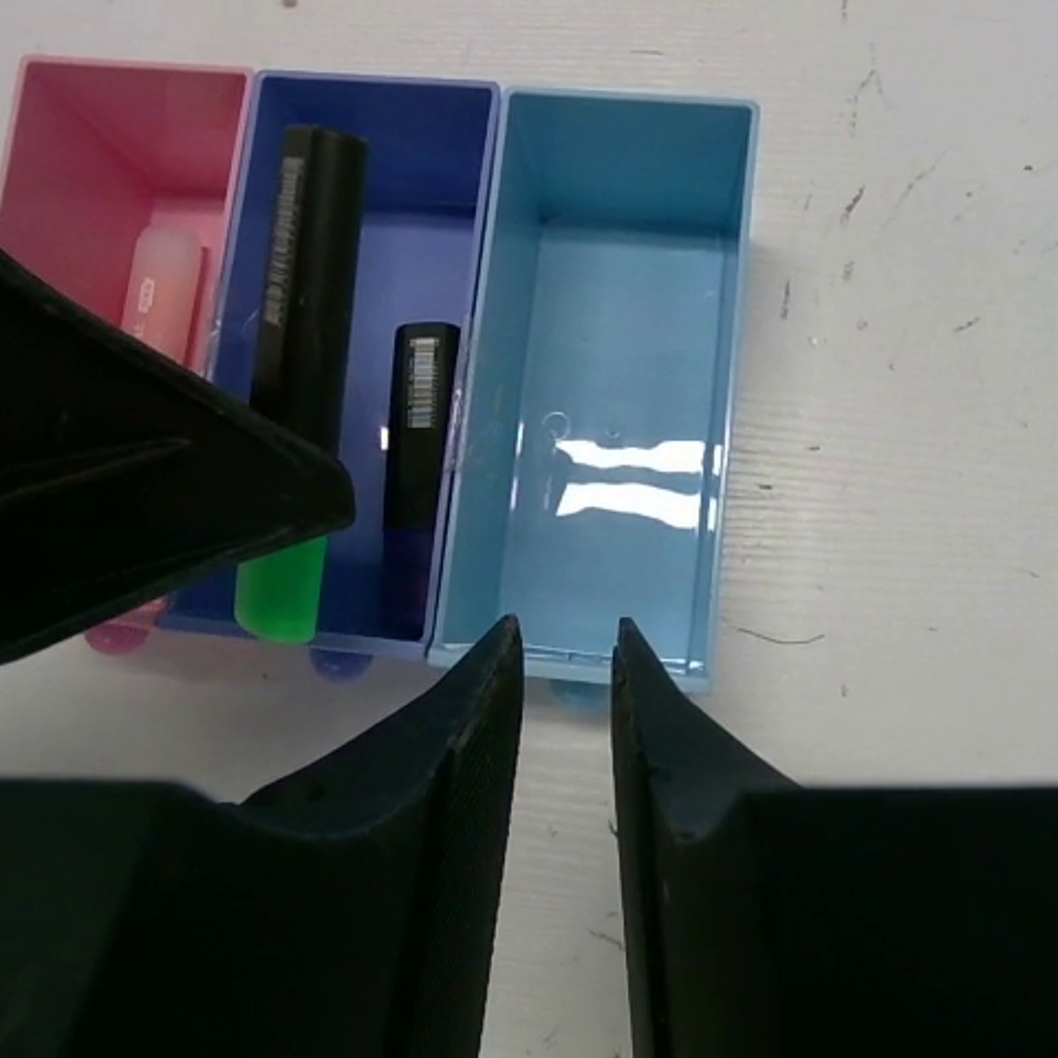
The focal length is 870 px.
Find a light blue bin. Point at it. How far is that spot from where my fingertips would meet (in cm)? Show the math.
Where the fingertips would meet: at (565, 638), depth ≈ 14.9 cm
Light blue bin: at (605, 340), depth ≈ 30.6 cm
Ahead = object depth − fingertip depth = 30.6 − 14.9 = 15.7 cm
Right of the fingertips ≈ 0.7 cm
Down from the fingertips ≈ -8.8 cm
Straight-line distance = √(ahead² + right² + down²) = √(15.7² + 0.7² + (-8.8)²) = 18.0 cm
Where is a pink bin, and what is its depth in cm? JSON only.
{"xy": [120, 148], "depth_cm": 29.6}
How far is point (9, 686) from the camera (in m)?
0.306
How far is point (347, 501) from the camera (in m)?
0.176
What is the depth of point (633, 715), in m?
0.102
